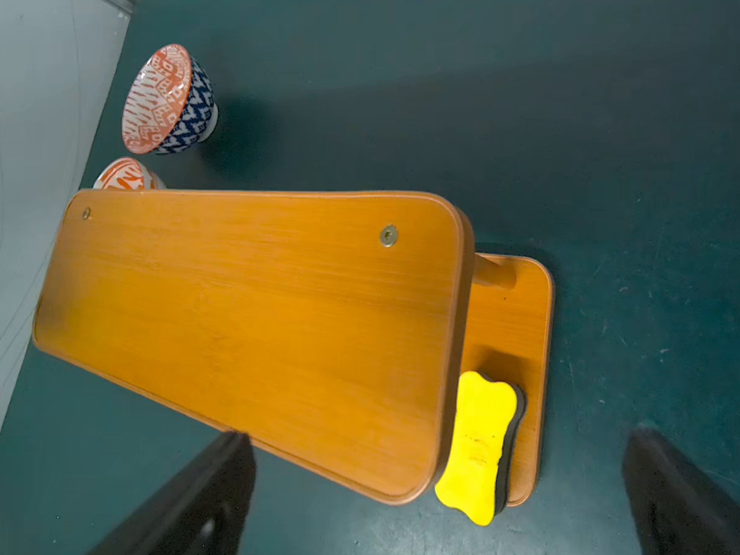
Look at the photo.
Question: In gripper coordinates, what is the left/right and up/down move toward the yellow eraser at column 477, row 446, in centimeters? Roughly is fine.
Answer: right by 2 and down by 12

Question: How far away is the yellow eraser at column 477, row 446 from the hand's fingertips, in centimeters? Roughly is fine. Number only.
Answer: 16

